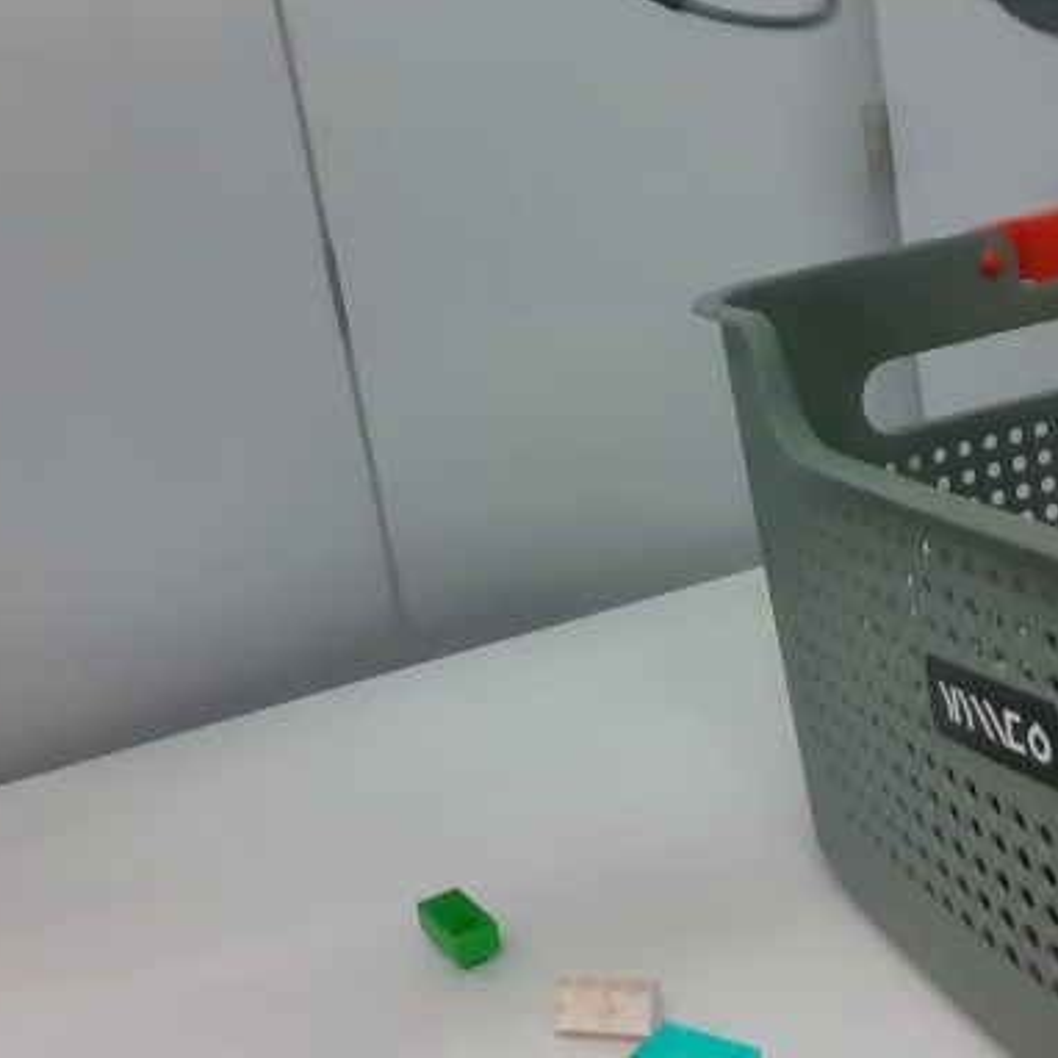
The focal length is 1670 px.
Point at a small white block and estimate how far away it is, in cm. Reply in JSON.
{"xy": [594, 1009], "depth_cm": 52.0}
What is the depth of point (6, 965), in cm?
62.1
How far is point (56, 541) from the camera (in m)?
0.83
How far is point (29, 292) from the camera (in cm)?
81.0
